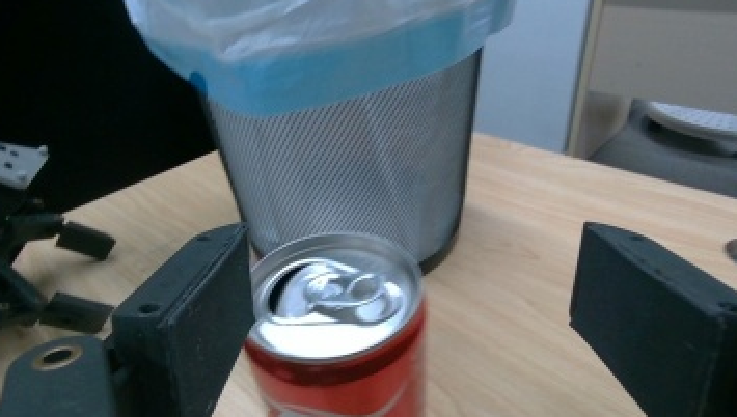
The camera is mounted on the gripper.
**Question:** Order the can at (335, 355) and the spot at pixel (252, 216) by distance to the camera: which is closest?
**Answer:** the can at (335, 355)

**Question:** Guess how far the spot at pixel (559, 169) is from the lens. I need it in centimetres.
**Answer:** 48.1 centimetres

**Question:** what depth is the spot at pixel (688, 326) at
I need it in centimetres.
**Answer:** 6.8 centimetres

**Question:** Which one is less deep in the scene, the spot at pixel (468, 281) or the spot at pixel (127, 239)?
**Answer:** the spot at pixel (468, 281)

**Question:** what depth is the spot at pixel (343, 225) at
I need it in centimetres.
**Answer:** 31.2 centimetres

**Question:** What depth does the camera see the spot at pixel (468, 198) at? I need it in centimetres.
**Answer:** 44.9 centimetres

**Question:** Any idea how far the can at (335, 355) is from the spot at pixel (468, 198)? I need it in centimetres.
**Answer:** 35.2 centimetres

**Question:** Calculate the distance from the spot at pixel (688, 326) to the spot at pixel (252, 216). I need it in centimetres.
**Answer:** 30.6 centimetres

